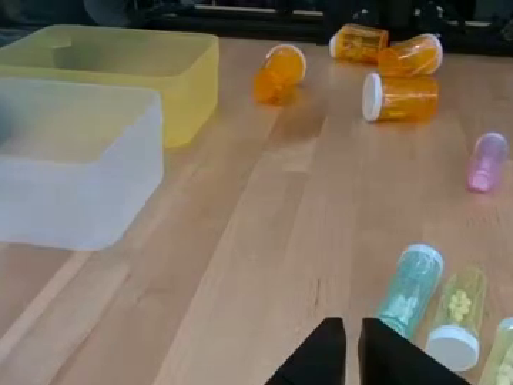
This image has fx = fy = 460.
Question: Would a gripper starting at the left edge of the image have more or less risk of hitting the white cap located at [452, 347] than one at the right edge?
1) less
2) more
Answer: 1) less

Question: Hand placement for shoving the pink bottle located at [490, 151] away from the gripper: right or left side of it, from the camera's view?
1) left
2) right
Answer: 1) left

